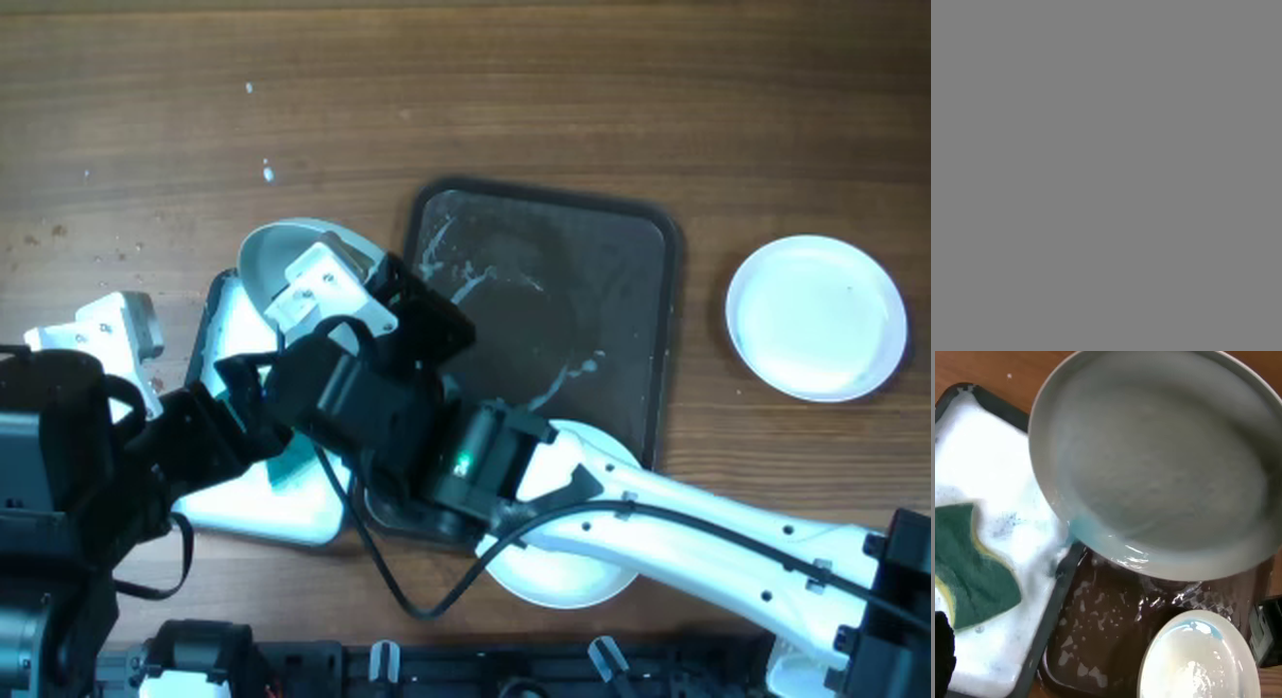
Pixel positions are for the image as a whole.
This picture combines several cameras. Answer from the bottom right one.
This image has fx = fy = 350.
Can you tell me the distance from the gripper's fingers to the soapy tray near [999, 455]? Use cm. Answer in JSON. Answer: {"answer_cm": 30.7}
